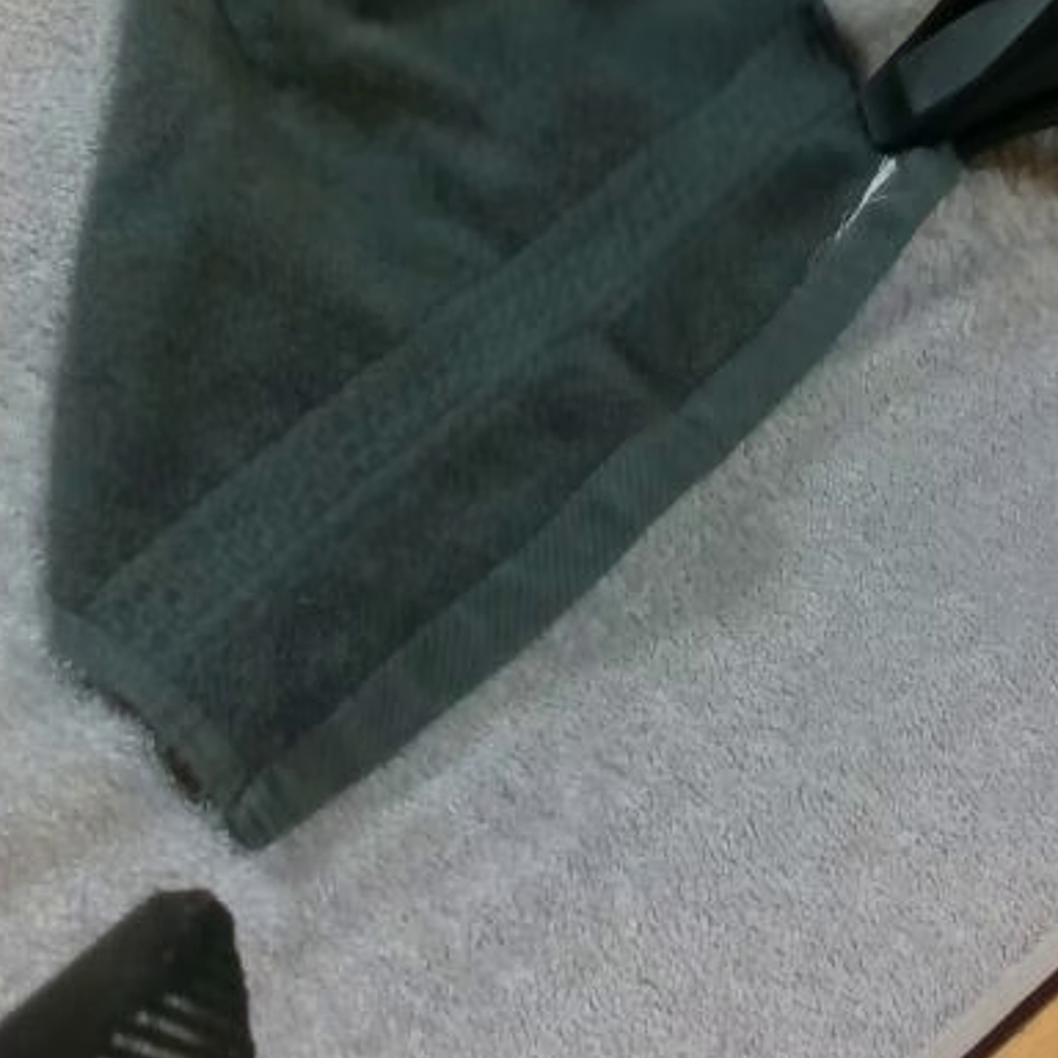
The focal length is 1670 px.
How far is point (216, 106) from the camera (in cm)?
40.1
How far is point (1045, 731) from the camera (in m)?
0.397
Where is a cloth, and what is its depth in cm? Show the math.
Pixel: (480, 183)
Edge pixels: (131, 4), (637, 530)
Apparent size = sqrt((637 - 131)^2 + (530 - 4)^2) = 730 px
True size ≈ 17.7 cm
Depth = focal length * true size / apparent size = 1670 * 17.7 / 730 = 40.5 cm
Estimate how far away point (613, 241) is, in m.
0.417
